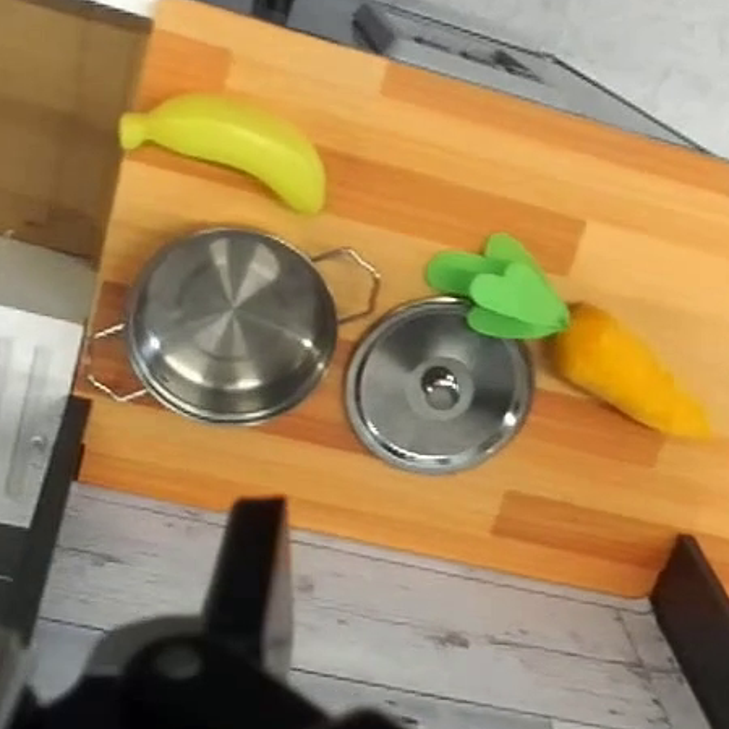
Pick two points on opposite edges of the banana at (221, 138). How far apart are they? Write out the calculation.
Physical span ≈ 8.0 cm
Edges: (149, 112), (325, 176)
Apparent span = √((325 − 149)² + (176 − 112)²) = 187 px
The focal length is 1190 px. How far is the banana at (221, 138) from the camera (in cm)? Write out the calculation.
Distance = focal length × physical span / apparent span = 1190 × 8.0 / 187 = 50.9 cm
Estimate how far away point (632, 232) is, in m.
0.577
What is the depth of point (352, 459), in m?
0.608
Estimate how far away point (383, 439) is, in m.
0.597
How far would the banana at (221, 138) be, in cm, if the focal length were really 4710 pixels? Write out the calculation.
Distance = focal length × physical span / apparent span = 4710 × 8.0 / 187 = 201.5 cm
